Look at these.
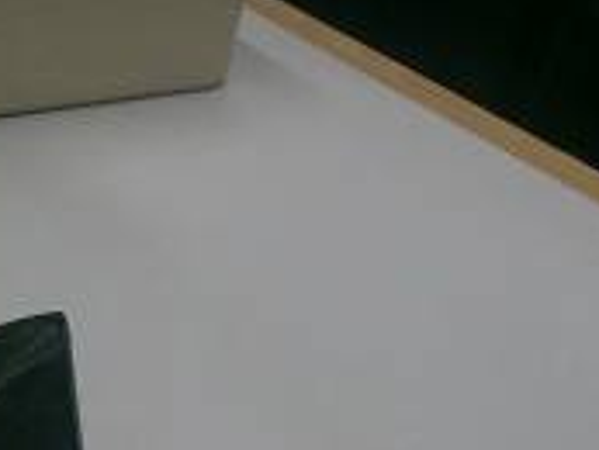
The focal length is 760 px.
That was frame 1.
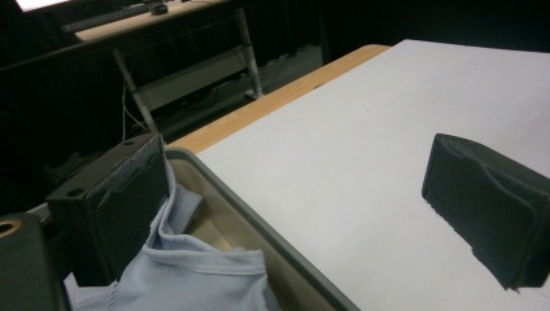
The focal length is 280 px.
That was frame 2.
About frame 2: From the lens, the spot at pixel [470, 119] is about 36.2 cm away.
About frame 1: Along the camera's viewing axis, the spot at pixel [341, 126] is 46.8 cm out.
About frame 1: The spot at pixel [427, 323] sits 30.9 cm from the camera.
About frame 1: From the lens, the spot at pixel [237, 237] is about 33.9 cm away.
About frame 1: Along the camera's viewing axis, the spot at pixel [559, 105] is 161.4 cm out.
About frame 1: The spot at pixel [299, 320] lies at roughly 29.5 cm from the camera.
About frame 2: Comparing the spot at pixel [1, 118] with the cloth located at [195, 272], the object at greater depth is the spot at pixel [1, 118].
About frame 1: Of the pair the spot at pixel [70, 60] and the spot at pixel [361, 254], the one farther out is the spot at pixel [70, 60].
